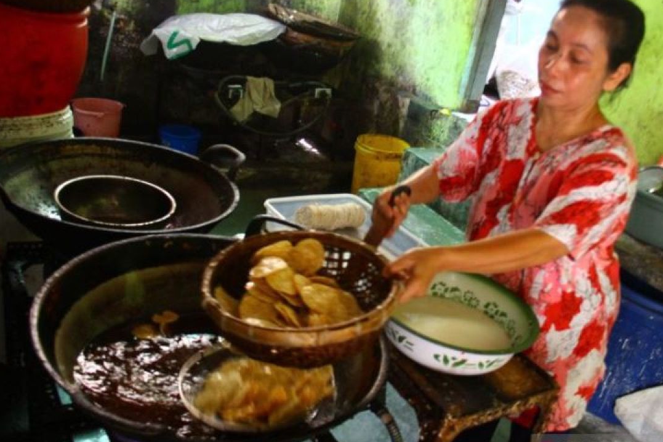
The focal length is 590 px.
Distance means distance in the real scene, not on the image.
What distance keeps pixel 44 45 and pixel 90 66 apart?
153 inches

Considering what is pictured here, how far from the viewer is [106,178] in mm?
2168

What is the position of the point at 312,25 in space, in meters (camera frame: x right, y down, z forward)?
(-0.19, -1.90, 5.68)

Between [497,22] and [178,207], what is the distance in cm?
349

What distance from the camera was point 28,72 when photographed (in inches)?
88.3

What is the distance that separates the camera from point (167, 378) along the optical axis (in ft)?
5.19

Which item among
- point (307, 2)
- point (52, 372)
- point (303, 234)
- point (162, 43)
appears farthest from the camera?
point (307, 2)

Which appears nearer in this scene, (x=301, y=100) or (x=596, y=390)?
(x=596, y=390)

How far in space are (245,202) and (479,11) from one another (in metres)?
2.58

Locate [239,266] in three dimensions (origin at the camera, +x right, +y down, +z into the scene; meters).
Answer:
(-0.22, 0.11, 1.43)

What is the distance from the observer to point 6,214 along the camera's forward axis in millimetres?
2505

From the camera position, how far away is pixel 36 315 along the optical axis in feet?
4.52

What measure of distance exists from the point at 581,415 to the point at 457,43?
12.1ft

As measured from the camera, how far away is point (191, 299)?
73.2 inches

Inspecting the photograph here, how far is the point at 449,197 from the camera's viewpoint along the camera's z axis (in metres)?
2.16

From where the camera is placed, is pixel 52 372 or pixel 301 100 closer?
pixel 52 372

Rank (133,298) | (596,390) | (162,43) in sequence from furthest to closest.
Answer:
(162,43) > (596,390) > (133,298)

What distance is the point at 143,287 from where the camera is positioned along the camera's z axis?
1779 mm

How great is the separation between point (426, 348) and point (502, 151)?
2.76 feet

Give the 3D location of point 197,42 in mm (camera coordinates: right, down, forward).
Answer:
(-1201, -1595, 5249)

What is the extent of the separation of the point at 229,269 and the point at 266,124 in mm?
4793

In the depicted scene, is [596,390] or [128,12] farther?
[128,12]

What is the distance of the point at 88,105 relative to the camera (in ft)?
17.7
